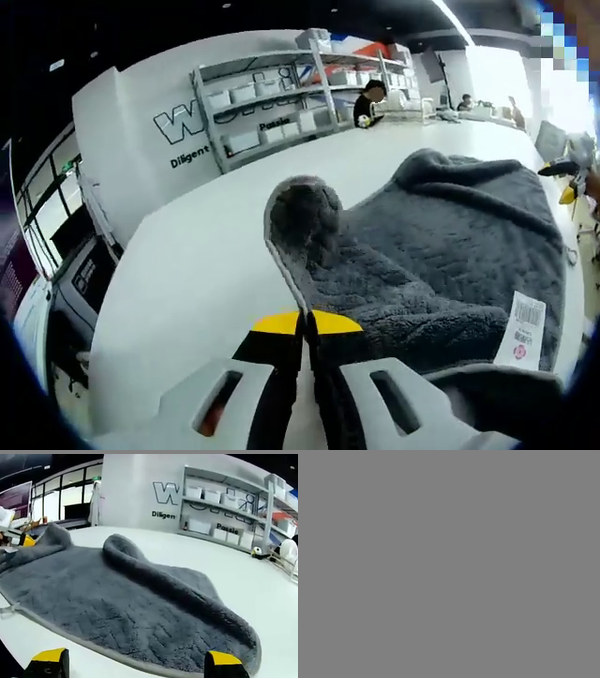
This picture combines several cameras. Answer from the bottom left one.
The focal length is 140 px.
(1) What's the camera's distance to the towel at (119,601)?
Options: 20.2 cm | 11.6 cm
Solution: 20.2 cm
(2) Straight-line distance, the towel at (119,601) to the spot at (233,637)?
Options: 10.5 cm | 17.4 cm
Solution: 17.4 cm
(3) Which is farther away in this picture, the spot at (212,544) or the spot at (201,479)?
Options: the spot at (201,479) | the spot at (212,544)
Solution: the spot at (201,479)
